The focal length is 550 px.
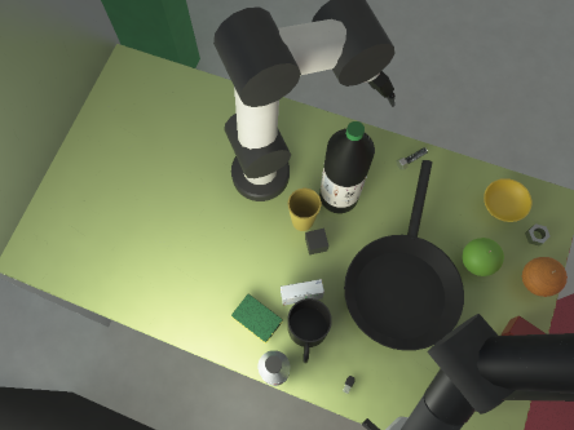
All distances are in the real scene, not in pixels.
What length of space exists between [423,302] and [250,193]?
1.430ft

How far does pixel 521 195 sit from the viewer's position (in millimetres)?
1244

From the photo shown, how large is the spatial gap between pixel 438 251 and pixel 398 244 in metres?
0.082

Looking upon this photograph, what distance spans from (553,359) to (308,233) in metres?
0.717

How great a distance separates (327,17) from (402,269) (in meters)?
0.553

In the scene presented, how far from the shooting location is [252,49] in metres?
0.809

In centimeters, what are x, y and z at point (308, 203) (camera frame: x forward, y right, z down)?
(119.6, 4.5, -2.5)

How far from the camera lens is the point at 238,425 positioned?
1.901 metres

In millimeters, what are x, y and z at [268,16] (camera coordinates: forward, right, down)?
(850, -29, -302)

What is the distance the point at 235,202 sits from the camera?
125.2cm

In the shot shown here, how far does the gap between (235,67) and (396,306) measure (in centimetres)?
61.7

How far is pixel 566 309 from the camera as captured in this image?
183.9cm

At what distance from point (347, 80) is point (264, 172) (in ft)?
0.906

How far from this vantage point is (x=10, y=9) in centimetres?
99.1

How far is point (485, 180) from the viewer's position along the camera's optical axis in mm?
1270

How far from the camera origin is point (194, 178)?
4.169 feet

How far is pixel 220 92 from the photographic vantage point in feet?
4.417

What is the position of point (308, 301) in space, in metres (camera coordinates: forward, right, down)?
(1.098, 0.042, 0.172)
